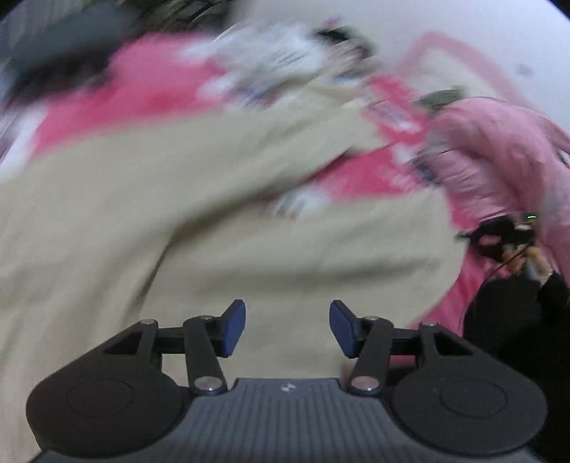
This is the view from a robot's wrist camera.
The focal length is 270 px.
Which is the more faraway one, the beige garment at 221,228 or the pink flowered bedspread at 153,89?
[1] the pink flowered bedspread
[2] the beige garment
1

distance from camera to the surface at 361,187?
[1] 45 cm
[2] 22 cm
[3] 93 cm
1

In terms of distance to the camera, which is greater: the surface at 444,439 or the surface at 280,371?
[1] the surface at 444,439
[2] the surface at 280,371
2

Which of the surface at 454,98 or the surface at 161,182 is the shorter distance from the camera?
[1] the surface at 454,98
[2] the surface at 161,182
2

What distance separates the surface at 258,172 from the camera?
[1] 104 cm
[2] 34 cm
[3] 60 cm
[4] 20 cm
2

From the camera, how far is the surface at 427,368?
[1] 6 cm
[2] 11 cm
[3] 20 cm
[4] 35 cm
1

